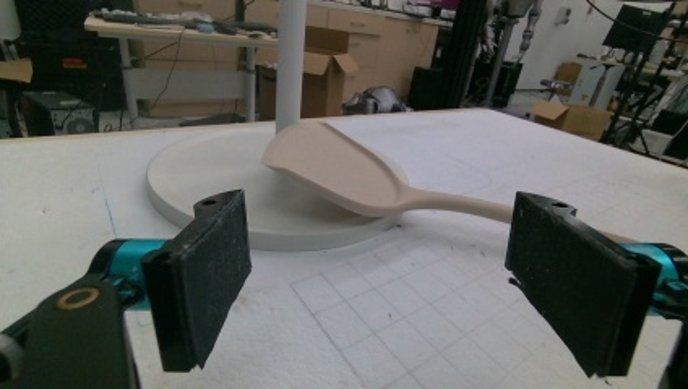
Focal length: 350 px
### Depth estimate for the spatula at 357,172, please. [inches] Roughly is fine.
10 inches

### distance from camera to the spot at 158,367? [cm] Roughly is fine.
13 centimeters

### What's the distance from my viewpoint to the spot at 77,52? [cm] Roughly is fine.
210 centimeters

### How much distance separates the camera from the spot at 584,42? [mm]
4216 millimeters

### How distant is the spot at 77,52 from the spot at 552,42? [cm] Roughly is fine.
484 centimeters

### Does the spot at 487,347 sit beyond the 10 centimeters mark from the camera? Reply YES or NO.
YES

